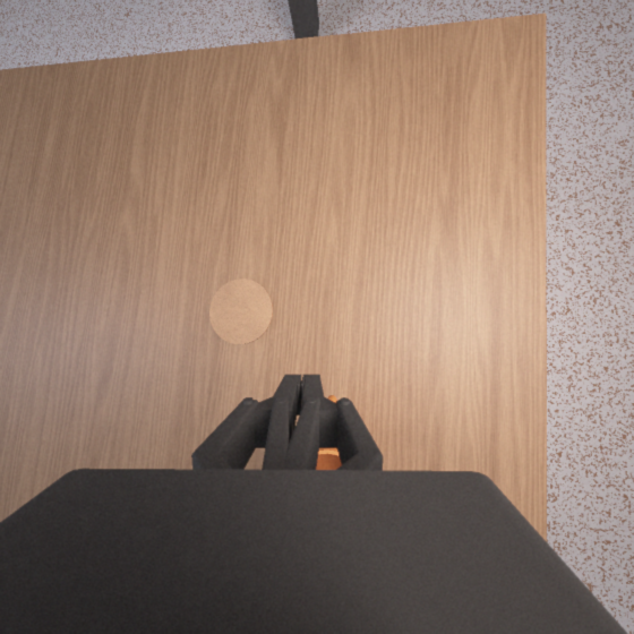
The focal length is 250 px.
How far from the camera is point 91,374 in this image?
0.384m

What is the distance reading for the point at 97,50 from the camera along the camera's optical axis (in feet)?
4.379

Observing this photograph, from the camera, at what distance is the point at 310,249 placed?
0.353m

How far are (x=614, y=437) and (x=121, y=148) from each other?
1.552 metres

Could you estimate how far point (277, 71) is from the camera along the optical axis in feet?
1.278

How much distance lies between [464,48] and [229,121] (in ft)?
1.166

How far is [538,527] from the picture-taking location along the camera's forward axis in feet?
0.927

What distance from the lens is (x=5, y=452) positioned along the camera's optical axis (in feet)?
1.286

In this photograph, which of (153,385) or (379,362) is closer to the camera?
(379,362)

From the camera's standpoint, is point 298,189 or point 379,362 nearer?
point 379,362

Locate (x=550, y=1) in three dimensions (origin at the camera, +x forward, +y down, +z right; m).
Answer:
(1.014, -1.282, 0.950)

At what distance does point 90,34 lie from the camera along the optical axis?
135.4cm

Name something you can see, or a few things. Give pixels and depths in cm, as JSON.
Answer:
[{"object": "coaster", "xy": [241, 311], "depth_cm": 35.5}]

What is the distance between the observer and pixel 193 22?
4.143ft

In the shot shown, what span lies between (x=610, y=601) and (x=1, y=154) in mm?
1966

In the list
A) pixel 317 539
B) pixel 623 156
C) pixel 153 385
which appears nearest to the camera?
pixel 317 539

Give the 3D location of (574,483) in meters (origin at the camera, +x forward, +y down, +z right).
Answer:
(0.842, 0.563, 0.869)

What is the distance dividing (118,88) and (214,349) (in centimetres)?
48.8
